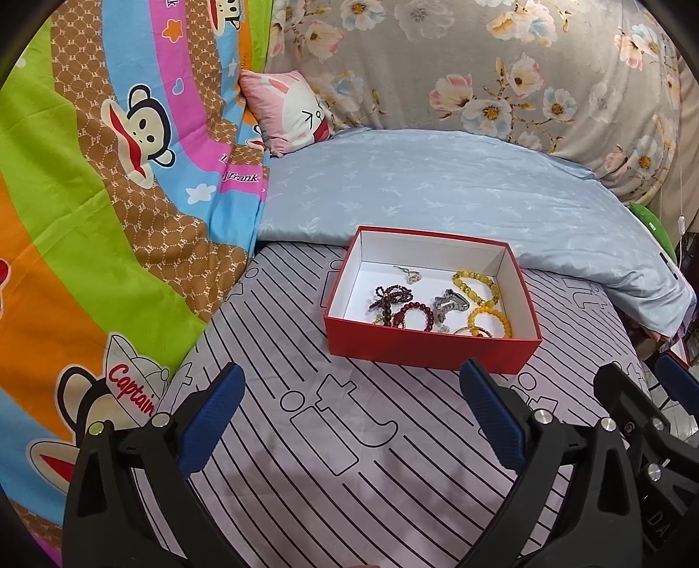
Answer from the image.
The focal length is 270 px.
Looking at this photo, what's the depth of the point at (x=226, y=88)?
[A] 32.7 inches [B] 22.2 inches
B
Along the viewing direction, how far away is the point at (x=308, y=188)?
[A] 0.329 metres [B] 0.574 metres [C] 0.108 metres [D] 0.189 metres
B
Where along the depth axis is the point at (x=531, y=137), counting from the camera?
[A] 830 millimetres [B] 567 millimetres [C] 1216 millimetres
A
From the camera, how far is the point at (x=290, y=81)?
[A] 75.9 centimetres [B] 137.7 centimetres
A
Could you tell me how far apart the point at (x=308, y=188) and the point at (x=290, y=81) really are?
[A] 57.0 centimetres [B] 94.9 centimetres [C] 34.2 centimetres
A
